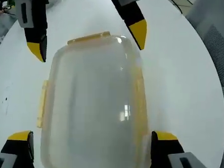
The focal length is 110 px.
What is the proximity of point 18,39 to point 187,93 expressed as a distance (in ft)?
2.38

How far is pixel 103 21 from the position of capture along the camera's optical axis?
0.834ft

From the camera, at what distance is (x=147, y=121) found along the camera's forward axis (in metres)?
0.15

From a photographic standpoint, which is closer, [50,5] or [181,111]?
[181,111]

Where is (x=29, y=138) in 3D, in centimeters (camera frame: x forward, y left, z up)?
(6.7, 7.3, -5.1)

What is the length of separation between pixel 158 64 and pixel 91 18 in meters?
0.23

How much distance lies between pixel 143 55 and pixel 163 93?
0.254 ft

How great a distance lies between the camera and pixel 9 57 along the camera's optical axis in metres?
0.33

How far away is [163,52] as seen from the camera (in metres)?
0.19

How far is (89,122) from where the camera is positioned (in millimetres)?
126

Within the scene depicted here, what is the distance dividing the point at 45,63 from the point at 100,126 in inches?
8.81

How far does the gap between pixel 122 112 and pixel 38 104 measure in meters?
0.19

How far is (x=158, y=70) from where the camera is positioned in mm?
176

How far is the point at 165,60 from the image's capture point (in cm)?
18.0

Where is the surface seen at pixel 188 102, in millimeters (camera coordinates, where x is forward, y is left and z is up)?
(145, -130, -30)

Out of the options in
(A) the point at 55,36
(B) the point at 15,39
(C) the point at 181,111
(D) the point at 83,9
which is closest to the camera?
(C) the point at 181,111

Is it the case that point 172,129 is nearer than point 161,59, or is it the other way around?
point 172,129

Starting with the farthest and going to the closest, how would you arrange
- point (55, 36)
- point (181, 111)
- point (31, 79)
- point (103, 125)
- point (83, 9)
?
1. point (83, 9)
2. point (55, 36)
3. point (31, 79)
4. point (181, 111)
5. point (103, 125)

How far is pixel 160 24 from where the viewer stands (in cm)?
21.5

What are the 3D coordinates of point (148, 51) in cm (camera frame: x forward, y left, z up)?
(19.3, -7.3, 6.1)

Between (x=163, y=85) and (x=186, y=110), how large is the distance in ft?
0.20

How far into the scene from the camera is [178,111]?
14.4 cm

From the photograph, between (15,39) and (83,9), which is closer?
(83,9)
